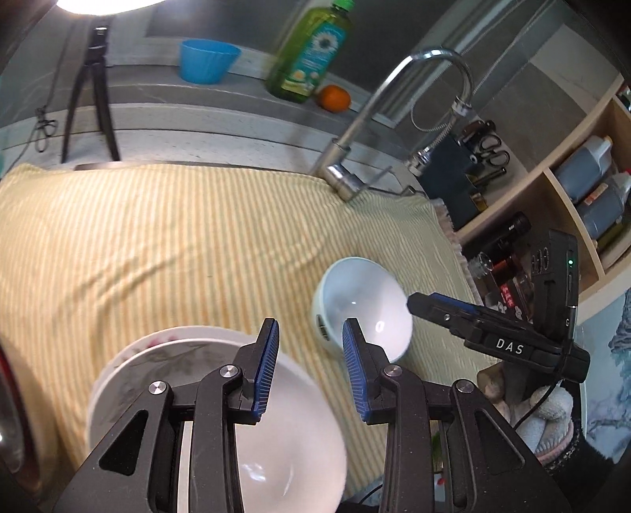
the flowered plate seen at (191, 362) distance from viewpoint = 0.140 m.
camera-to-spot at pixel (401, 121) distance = 0.596 m.
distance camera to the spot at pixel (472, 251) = 0.530 m.
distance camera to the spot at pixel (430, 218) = 0.498 m.
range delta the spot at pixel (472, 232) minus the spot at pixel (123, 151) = 0.231 m.
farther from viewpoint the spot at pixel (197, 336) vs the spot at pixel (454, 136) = The spot at pixel (454, 136).
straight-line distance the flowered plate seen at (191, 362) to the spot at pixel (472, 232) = 0.599 m.
